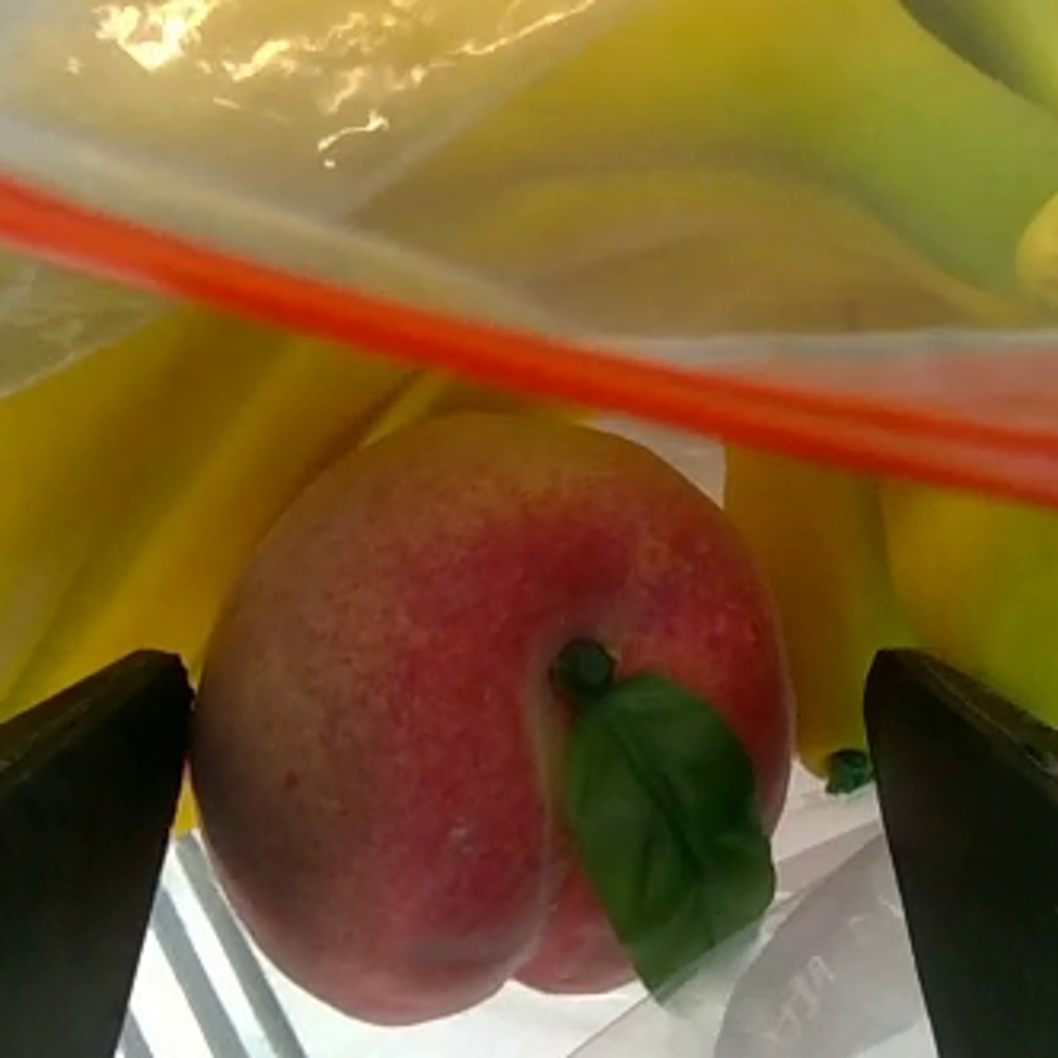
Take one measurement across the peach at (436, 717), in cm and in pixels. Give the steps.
Physical size ≈ 6.7 cm
Edges: (192, 759), (782, 659)
Size in pixels = √((782 - 192)² + (759 - 659)²) = 598 px
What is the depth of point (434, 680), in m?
0.13
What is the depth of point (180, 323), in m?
0.15
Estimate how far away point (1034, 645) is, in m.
0.15
